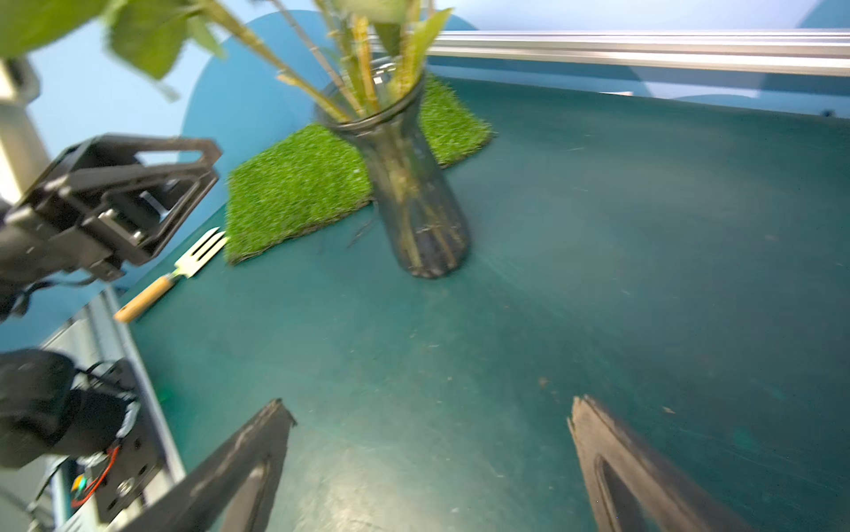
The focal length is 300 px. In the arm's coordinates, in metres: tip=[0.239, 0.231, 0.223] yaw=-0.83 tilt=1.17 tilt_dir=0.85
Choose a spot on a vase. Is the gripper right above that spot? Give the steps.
Vase: at (413, 193)
Going straight down, the gripper lands at: (491, 486)
Error right in the image ≈ -0.036 m
Error up in the image ≈ 0.217 m
Image right, in the arm's axes = (cos(yaw), sin(yaw)) = (cos(-0.83), sin(-0.83)) = (0.675, -0.738)
Image up, in the arm's axes = (-sin(yaw), cos(yaw)) = (0.738, 0.675)
Move = error right × image right + error up × image up = -0.036 × (0.675, -0.738) + 0.217 × (0.738, 0.675) = (0.136, 0.173) m
Goal = tip + move = (0.239, 0.231) + (0.136, 0.173) = (0.375, 0.404) m
Length of the move = √(0.136² + 0.173²) = 0.220 m
Lined up (within 0.02 m)? 0.220 ≥ 0.02, so no
